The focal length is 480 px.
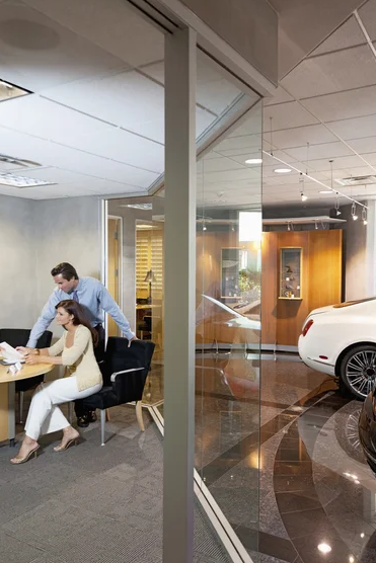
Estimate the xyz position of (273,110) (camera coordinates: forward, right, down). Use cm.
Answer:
(389, 69, -138)

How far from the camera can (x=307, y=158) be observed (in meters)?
5.57

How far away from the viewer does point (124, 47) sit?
2.14 m

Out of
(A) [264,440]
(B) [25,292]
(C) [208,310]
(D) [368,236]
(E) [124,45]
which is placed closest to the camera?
(E) [124,45]

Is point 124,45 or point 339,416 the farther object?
point 339,416

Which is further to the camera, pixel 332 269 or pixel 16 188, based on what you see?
pixel 332 269

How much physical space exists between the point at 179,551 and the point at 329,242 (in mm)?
8087

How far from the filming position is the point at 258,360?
2.85m

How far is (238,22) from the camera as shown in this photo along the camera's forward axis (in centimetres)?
201

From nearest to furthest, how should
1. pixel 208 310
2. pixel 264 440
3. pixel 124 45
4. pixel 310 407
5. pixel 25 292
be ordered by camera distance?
pixel 124 45 → pixel 208 310 → pixel 264 440 → pixel 310 407 → pixel 25 292

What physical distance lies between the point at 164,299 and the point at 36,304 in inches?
204

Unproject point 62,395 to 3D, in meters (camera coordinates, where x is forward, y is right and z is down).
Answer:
(4.23, -1.09, 0.99)

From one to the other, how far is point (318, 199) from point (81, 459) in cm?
661

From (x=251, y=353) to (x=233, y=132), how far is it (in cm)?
122

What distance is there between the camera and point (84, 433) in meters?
4.72

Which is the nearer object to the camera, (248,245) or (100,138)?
(248,245)

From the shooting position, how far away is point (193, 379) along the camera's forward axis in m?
1.87

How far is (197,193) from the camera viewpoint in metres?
1.95

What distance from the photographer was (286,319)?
372 inches

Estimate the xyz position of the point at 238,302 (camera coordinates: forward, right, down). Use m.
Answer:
(2.77, 0.29, 0.12)

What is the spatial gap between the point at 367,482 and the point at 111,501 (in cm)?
188

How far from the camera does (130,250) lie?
587 centimetres

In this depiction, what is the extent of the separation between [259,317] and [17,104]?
189 cm
